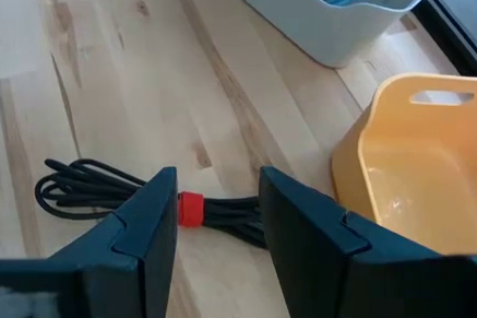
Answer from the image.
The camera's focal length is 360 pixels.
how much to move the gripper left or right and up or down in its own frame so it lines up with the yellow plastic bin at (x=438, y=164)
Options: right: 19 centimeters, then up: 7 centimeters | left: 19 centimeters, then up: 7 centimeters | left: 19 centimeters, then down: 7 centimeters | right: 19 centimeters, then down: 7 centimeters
right: 19 centimeters, then down: 7 centimeters
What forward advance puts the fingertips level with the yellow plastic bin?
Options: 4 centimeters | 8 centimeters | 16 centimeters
16 centimeters
